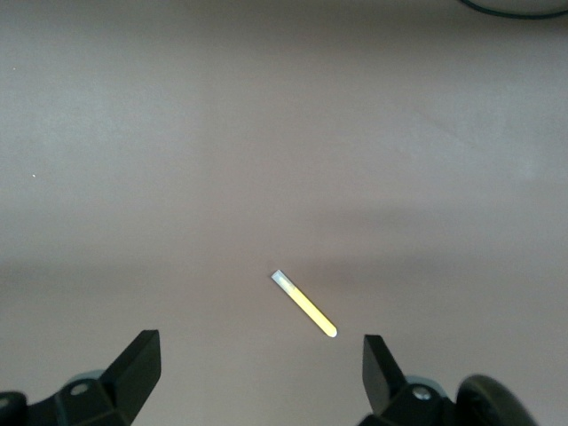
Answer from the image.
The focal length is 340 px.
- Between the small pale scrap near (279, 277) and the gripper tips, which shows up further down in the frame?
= the gripper tips
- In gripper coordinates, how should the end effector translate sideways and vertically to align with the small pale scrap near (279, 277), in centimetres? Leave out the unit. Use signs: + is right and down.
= [0.4, 6.8]
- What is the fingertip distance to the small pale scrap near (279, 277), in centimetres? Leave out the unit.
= 32.9
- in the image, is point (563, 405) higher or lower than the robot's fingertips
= lower
